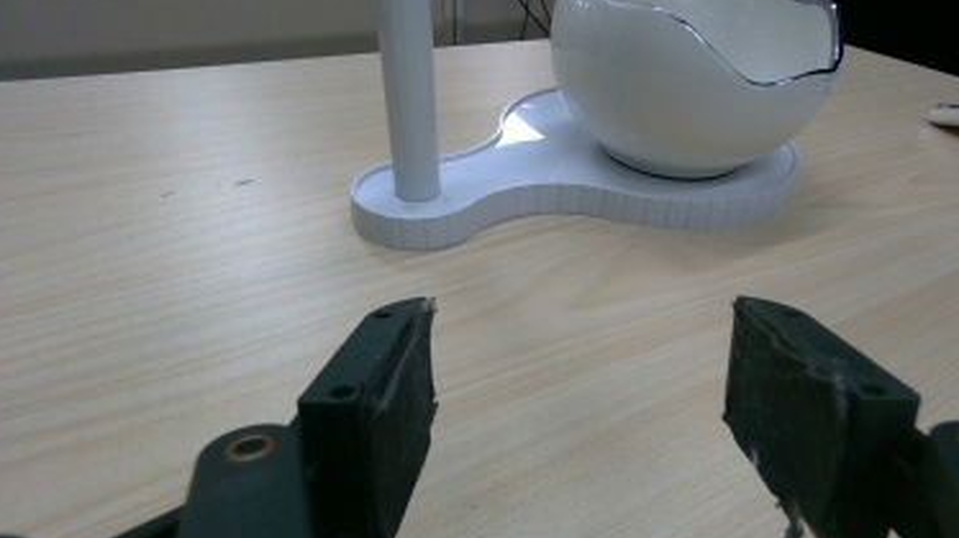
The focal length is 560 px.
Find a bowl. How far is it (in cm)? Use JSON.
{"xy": [696, 70], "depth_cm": 21.5}
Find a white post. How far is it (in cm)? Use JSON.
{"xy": [403, 29], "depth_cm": 20.2}
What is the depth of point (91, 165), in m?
0.276
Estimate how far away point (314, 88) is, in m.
0.387
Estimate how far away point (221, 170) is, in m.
0.280
